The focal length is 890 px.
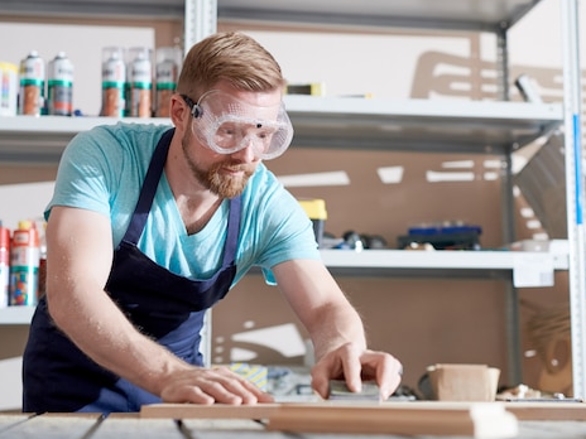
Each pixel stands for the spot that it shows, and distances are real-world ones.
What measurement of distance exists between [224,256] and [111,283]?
22 centimetres

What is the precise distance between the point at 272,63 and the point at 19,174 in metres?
1.47

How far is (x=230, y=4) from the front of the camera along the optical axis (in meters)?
2.93

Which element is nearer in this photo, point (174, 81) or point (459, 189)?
point (174, 81)

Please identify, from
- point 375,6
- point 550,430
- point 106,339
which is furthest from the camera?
point 375,6

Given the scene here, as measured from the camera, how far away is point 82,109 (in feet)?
9.47

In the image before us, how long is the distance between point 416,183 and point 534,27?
72cm

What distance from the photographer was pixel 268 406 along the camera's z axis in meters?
0.93

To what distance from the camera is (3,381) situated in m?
2.75

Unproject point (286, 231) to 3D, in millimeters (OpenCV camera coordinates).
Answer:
(-13, 23, 1699)

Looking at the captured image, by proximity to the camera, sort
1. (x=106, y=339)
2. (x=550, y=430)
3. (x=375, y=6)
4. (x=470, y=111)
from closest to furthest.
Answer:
(x=550, y=430) → (x=106, y=339) → (x=470, y=111) → (x=375, y=6)

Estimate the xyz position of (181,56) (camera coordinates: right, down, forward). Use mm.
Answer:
(-316, -462, 2533)

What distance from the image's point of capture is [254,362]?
2831 mm

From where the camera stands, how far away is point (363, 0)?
115 inches

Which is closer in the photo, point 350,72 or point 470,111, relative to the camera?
point 470,111

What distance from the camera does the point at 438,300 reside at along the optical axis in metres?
2.95

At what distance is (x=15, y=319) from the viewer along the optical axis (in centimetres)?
230

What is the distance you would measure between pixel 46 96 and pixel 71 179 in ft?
3.68

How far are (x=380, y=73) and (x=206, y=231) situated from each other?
1.52 m

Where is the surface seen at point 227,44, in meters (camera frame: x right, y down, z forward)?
(-0.12, -0.32, 1.65)

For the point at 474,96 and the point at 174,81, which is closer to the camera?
the point at 174,81

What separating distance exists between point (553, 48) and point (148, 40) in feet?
4.57

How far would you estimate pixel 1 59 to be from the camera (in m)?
2.89
